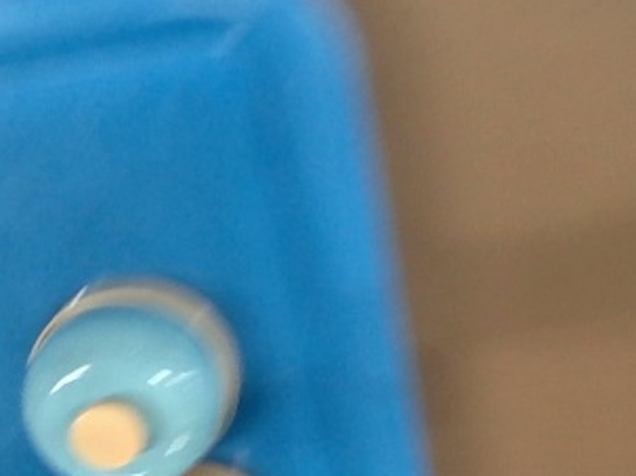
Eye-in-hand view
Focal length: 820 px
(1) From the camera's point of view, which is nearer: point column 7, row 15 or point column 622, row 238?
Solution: point column 7, row 15
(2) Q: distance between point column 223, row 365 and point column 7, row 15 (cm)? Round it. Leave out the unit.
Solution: 11
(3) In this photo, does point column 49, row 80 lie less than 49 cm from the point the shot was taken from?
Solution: yes
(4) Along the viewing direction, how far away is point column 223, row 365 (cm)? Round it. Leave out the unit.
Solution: 25
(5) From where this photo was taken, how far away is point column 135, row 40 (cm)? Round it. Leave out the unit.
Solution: 23
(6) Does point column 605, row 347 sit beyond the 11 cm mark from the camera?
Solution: yes
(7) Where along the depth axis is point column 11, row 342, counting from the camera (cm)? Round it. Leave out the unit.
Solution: 26
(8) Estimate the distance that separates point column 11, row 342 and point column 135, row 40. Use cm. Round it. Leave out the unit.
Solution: 10
